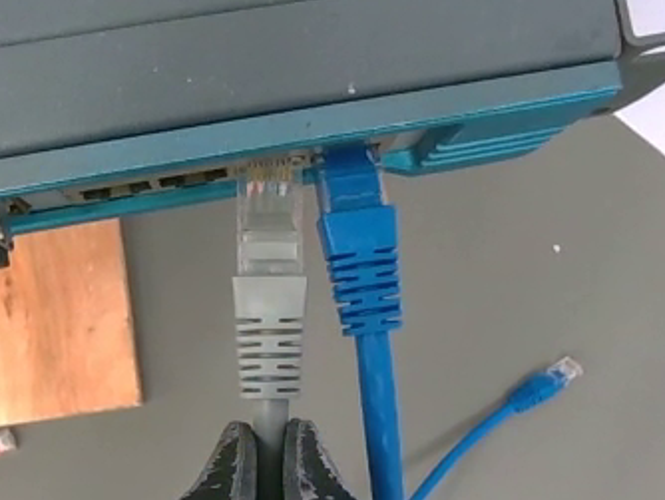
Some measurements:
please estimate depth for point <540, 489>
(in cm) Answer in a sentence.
The distance between the lens and point <540, 489> is 42.1 centimetres.
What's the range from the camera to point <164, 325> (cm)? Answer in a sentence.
Point <164, 325> appears at a camera distance of 40.9 centimetres.
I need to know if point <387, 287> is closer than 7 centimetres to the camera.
Nope
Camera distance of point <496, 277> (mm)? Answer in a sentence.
Point <496, 277> appears at a camera distance of 441 millimetres.
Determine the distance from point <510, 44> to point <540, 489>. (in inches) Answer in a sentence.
A straight line from point <510, 44> to point <540, 489> would be 13.7 inches long.
